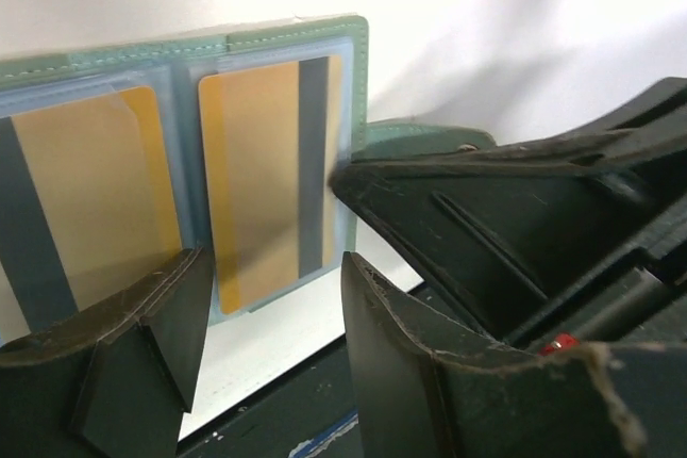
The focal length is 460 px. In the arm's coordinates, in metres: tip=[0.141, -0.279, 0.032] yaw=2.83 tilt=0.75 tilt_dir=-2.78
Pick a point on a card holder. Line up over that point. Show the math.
Card holder: at (27, 189)
Spot straight below the gripper: (240, 232)
Offset right in the picture ≈ -0.062 m
Offset up in the picture ≈ 0.033 m
Picture right, in the arm's axes = (cos(yaw), sin(yaw)) = (cos(2.83), sin(2.83)) = (-0.952, 0.307)
Picture up, in the arm's axes = (-sin(yaw), cos(yaw)) = (-0.307, -0.952)
Move = offset right × picture right + offset up × picture up = -0.062 × (-0.952, 0.307) + 0.033 × (-0.307, -0.952) = (0.049, -0.050) m
New position = tip + move = (0.141, -0.279) + (0.049, -0.050) = (0.190, -0.329) m
Distance to move = √(0.049² + (-0.050)²) = 0.070 m
Lined up before moving (within 0.02 m)? 0.070 ≥ 0.02, so no
